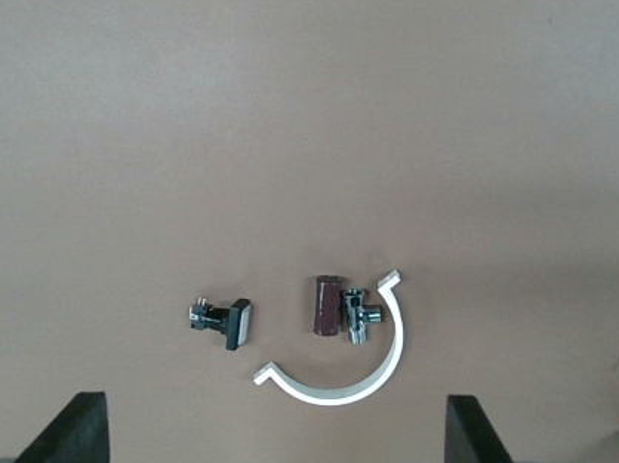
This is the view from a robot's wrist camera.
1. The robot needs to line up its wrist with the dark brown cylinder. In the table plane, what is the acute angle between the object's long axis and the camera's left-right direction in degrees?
90
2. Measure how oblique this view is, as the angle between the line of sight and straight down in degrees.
11
